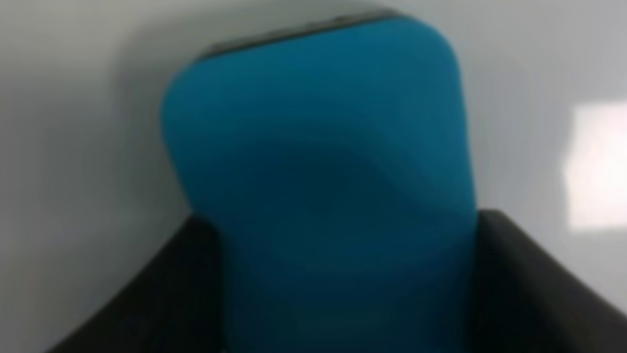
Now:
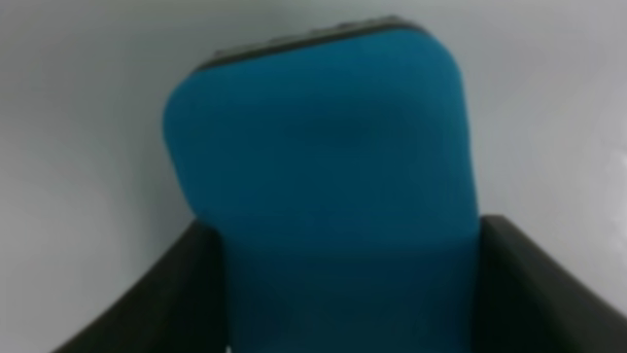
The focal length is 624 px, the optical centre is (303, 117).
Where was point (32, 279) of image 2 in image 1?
out of view
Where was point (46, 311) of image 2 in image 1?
out of view
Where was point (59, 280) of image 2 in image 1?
out of view
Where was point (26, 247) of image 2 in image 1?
out of view
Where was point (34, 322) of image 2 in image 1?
out of view
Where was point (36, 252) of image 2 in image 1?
out of view
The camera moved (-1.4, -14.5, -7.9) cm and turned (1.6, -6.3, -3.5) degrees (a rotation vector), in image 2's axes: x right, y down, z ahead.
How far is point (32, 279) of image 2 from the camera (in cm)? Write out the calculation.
Match in image 1: out of view, so can't triangulate
Depth: about 15.8 cm
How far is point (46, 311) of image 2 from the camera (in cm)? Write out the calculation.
Match in image 1: out of view, so can't triangulate
Depth: about 15.9 cm
